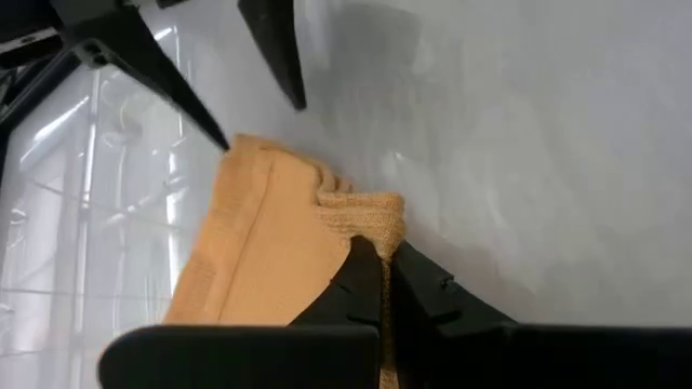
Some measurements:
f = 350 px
If I'm looking through this camera, how far away is the spot at [534, 189] in m? No need to be exact.
=> 0.15
depth of the spot at [266, 173]
Report lengths in m. No need to be exact.
=> 0.21
Depth reading at the spot at [200, 141] in m? No need to be exact.
=> 0.27
